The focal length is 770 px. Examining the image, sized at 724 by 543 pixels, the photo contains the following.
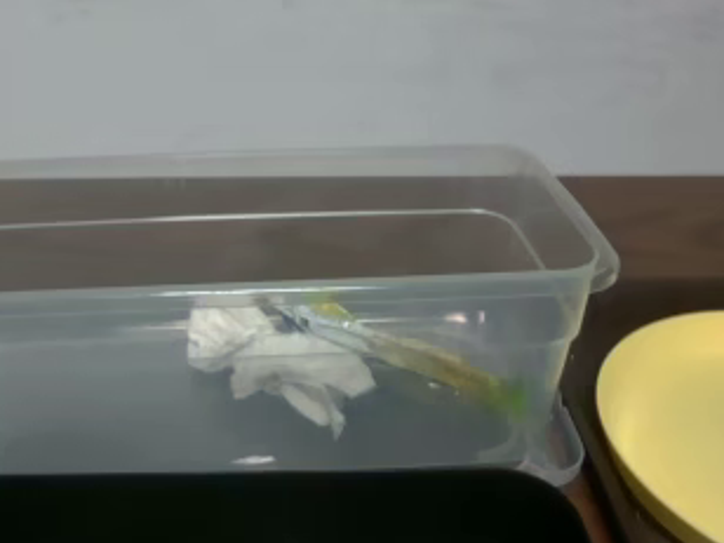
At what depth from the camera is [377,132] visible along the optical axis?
1.936ft

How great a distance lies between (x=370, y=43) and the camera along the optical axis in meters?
0.557

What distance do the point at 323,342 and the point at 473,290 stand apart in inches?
2.22

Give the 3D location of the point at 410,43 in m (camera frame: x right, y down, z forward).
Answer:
(0.032, -0.161, 0.559)

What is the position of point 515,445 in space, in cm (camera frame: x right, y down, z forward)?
(6.4, 7.3, 32.3)

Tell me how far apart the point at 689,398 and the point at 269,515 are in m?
0.213

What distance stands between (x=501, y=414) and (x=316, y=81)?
0.335 m

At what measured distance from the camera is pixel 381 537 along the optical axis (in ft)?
0.912

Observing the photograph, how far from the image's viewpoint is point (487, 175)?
0.376 m

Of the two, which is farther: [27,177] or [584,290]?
[27,177]

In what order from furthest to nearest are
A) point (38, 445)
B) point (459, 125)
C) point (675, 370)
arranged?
point (459, 125)
point (675, 370)
point (38, 445)

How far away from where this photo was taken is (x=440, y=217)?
388 millimetres

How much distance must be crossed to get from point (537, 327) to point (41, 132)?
44.2cm

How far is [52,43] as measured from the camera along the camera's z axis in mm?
543

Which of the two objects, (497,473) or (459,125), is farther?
(459,125)

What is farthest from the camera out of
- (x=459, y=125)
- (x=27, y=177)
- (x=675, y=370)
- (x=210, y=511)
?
(x=459, y=125)

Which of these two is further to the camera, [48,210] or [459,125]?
[459,125]

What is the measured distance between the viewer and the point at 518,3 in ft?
1.808

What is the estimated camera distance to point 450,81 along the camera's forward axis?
0.574 metres

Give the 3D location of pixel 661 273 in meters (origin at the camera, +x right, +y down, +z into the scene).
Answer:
(0.182, 0.002, 0.488)

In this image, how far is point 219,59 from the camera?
0.556 metres

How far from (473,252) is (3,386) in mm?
233

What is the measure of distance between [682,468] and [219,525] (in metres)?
0.197
